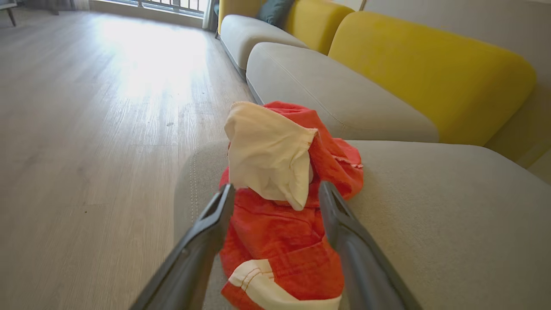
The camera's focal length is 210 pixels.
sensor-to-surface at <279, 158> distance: 0.18 m
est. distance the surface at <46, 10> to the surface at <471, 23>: 3.71 m
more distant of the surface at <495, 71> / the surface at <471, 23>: The surface at <471, 23>
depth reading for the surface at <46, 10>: 2.10 m
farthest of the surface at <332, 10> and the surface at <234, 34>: The surface at <234, 34>
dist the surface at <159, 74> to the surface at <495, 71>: 1.75 m
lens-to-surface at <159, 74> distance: 1.43 m
